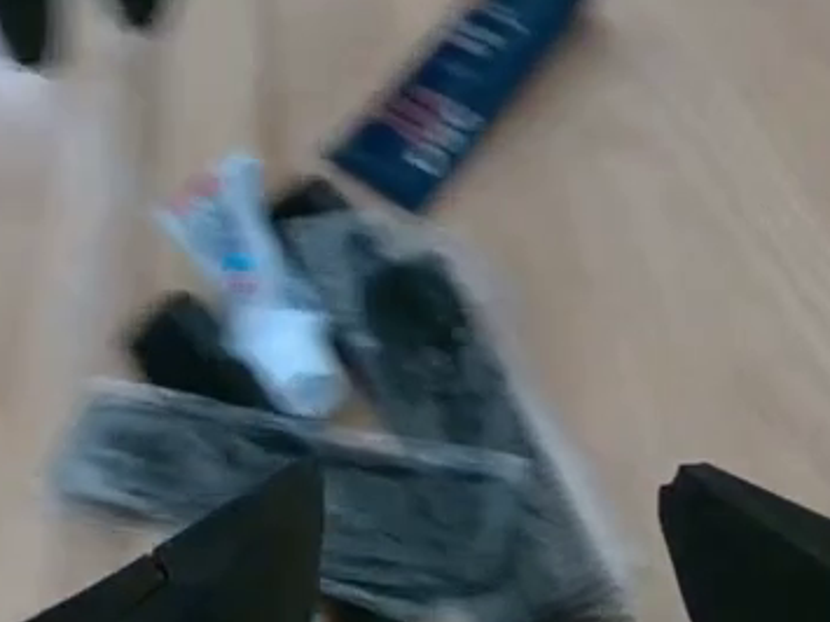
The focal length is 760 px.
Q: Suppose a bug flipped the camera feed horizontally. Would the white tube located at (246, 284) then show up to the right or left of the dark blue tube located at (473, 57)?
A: right
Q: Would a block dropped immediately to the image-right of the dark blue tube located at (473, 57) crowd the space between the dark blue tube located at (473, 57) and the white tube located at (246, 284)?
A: no
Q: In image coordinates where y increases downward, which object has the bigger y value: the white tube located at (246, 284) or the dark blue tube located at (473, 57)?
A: the white tube
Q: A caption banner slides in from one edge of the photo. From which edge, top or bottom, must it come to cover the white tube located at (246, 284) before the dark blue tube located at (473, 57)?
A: bottom
